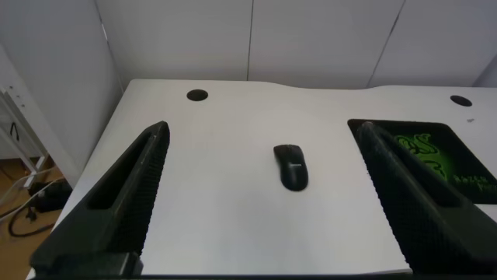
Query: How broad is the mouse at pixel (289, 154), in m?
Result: roughly 0.051 m
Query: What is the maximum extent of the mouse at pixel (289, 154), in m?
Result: roughly 0.100 m
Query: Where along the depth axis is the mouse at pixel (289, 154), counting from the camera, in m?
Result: roughly 0.508 m
